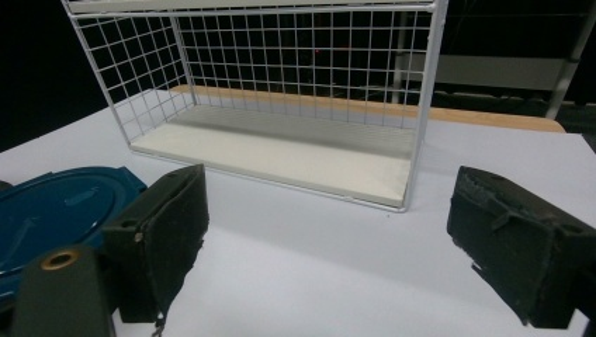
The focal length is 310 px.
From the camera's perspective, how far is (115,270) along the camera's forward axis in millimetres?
65

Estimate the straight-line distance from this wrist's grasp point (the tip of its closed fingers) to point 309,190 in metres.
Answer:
0.235

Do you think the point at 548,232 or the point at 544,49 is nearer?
the point at 548,232

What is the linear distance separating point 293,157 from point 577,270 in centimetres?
33.2

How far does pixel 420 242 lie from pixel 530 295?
22.5 centimetres

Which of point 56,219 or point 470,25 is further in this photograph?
point 470,25

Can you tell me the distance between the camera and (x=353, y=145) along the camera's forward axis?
400 millimetres

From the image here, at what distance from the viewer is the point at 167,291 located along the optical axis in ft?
0.244

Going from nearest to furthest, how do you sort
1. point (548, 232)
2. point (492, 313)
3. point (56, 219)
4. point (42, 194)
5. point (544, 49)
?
point (548, 232), point (492, 313), point (56, 219), point (42, 194), point (544, 49)

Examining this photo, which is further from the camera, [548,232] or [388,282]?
[388,282]

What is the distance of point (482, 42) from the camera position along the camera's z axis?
139.8 cm

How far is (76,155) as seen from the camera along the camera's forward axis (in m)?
0.464

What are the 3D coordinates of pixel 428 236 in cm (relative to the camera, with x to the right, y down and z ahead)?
(12.1, 6.3, 28.2)

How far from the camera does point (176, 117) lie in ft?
1.706

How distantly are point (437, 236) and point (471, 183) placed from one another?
0.223 meters

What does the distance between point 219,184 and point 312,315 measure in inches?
7.98

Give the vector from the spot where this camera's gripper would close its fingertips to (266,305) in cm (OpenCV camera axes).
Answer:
(-3.3, 10.0, 12.4)

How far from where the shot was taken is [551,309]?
64mm

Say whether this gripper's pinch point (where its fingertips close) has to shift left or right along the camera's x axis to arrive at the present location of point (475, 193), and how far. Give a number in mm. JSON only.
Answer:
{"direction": "right", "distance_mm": 38}

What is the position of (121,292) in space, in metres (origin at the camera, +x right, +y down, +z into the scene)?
(-0.039, 0.028, 0.067)

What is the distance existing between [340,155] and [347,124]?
8.4cm

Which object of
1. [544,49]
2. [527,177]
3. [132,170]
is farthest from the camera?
[544,49]

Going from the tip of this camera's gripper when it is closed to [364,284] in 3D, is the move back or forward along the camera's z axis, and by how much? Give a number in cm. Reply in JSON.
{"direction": "forward", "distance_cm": 13.3}

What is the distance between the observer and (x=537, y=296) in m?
0.063

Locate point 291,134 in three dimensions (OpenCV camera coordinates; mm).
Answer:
(-8, -49, 437)

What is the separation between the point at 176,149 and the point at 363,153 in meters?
0.256

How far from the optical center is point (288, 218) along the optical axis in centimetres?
31.6
